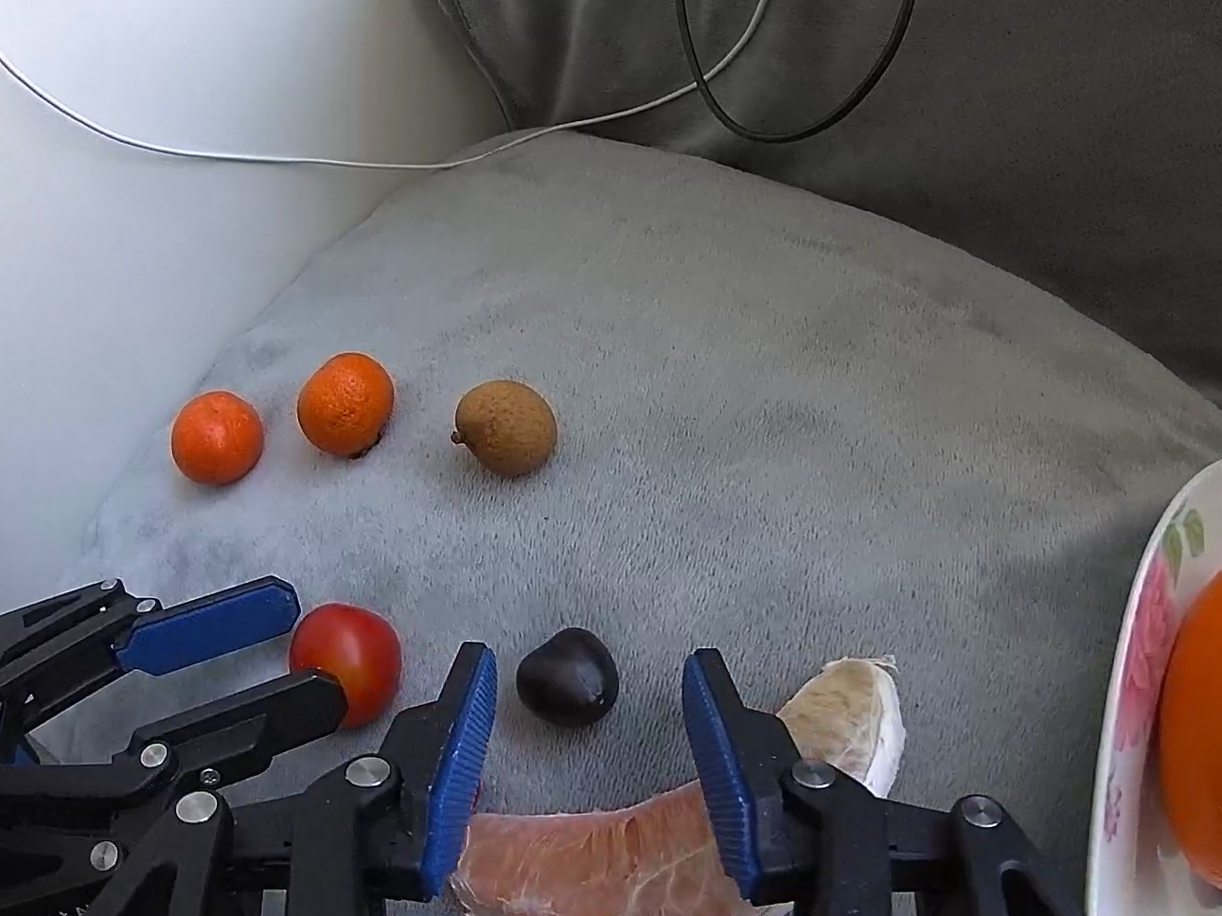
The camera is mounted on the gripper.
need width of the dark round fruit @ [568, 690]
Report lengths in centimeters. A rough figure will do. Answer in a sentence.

A grasp on the dark round fruit @ [568, 690] requires a jaw opening of about 2 centimeters.

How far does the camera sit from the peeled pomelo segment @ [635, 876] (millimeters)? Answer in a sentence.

Relative to the camera, the peeled pomelo segment @ [635, 876] sits at a depth of 99 millimeters.

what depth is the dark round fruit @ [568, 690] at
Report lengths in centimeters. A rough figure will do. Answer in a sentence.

The dark round fruit @ [568, 690] lies at roughly 13 centimeters from the camera.

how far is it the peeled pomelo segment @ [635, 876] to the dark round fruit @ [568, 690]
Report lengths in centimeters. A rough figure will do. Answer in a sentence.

In the real scene, the peeled pomelo segment @ [635, 876] and the dark round fruit @ [568, 690] are separated by 5 centimeters, point to point.

